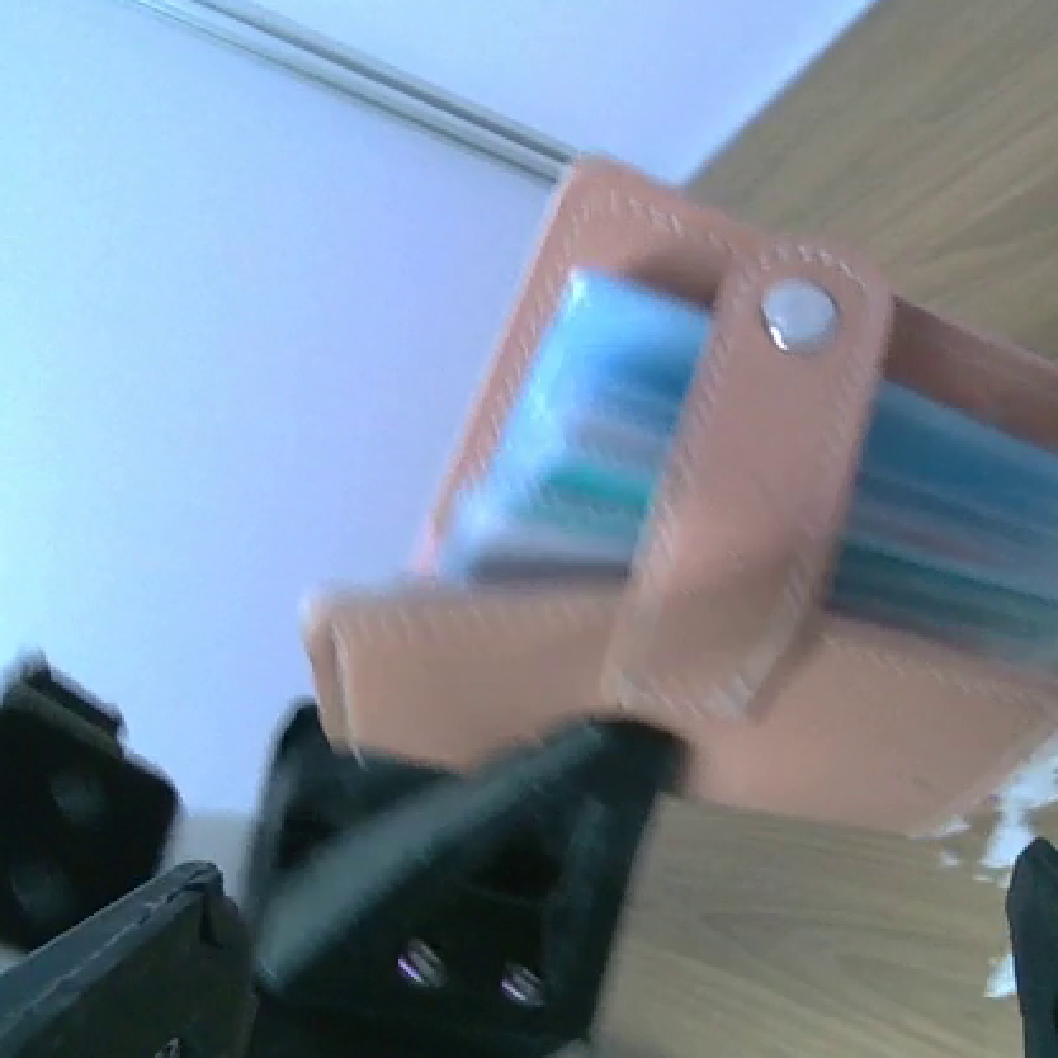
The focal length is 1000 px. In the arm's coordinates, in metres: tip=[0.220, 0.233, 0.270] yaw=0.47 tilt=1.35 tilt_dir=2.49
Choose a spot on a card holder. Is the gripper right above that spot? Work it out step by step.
Card holder: pixel (810, 711)
Spot straight below the gripper: right of the picture
Gap right in the picture ≈ -0.015 m
Gap up in the picture ≈ 0.037 m
Picture right, in the arm's axes = (cos(yaw), sin(yaw)) = (cos(0.47), sin(0.47)) = (0.892, 0.453)
Picture up, in the arm's axes = (-sin(yaw), cos(yaw)) = (-0.453, 0.892)
Move = gap right × picture right + gap up × picture up = -0.015 × (0.892, 0.453) + 0.037 × (-0.453, 0.892) = (-0.030, 0.026) m
New position = tip + move = (0.220, 0.233) + (-0.030, 0.026) = (0.190, 0.259) m
Distance to move = √((-0.030)² + 0.026²) = 0.040 m
Lined up (within 0.02 m)? 0.040 ≥ 0.02, so no
